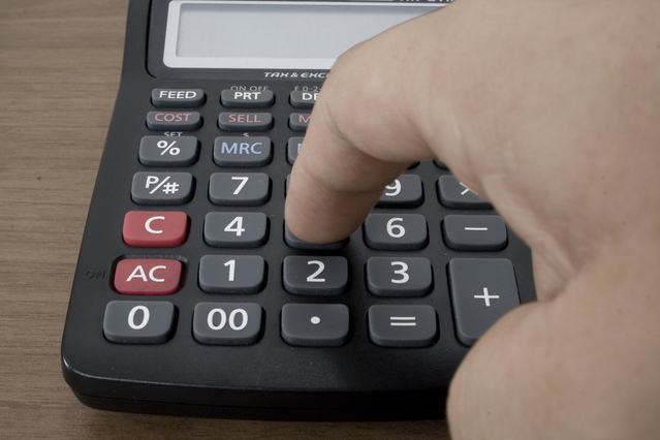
how wide would u say the calculator button at <480, 294> is
0.016m
Give an estimate of the overall length of the gray number button at <138, 321>.
0.015m
Compute the real length of the number 6 key at <396, 231>.
0.015m
distance from the gray number button at <138, 321> to the percent key at <168, 151>?
0.051m
the depth at the calculator button at <480, 294>?
0.204m
